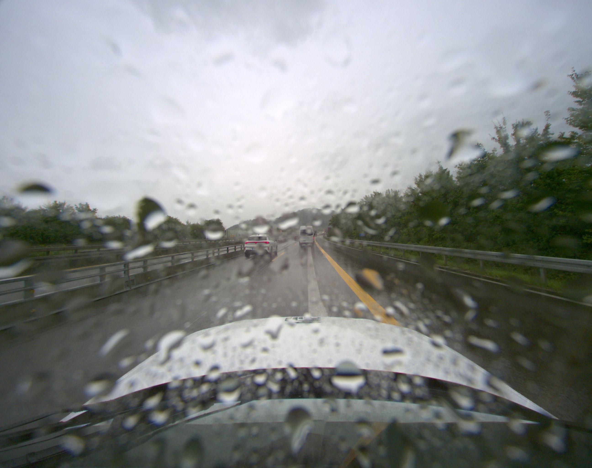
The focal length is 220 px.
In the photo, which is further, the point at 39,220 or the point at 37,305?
the point at 39,220

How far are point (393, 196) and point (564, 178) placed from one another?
16.7 m

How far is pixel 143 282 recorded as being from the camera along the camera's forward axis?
710 centimetres

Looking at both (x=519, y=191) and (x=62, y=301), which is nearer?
(x=62, y=301)

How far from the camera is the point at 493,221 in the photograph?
448 inches

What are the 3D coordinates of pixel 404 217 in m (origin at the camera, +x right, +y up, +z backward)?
(9.61, 1.40, -20.37)

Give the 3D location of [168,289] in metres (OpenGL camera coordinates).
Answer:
(-5.05, -2.16, -8.52)

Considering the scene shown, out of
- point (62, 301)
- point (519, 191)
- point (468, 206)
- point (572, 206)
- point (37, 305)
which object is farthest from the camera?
point (468, 206)

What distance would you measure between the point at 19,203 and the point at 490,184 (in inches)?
2182

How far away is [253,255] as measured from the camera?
46.2ft

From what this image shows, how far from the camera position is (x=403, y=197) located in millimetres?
20517

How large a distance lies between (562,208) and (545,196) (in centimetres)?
72

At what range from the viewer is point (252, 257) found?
14115mm

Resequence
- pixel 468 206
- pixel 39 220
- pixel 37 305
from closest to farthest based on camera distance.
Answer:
pixel 37 305 → pixel 468 206 → pixel 39 220

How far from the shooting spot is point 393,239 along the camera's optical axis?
82.2 feet

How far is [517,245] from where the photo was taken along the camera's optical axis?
33.3 feet

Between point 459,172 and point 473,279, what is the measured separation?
9.75 metres

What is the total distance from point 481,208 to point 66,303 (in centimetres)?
1789

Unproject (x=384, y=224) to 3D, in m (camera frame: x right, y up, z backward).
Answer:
(10.00, 0.94, -26.24)

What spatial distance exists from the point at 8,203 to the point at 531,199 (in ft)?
181

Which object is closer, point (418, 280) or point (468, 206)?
point (418, 280)

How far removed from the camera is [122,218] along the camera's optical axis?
48.0 metres

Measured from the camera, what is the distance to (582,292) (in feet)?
17.4
